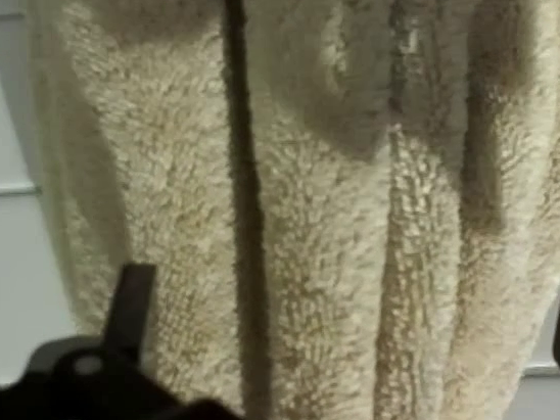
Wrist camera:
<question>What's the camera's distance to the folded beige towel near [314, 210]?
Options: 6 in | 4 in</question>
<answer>6 in</answer>
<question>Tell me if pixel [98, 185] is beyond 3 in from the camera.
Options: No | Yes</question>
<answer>Yes</answer>
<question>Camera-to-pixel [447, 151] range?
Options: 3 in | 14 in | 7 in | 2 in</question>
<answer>7 in</answer>
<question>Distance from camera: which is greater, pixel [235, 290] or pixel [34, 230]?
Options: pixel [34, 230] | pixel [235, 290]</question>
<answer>pixel [34, 230]</answer>
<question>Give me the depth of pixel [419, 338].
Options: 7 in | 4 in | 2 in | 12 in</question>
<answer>7 in</answer>
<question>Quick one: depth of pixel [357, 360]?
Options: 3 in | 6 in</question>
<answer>6 in</answer>
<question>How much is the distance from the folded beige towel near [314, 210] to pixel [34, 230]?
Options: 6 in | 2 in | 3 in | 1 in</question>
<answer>6 in</answer>
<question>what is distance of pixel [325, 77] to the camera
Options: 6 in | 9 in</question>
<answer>6 in</answer>
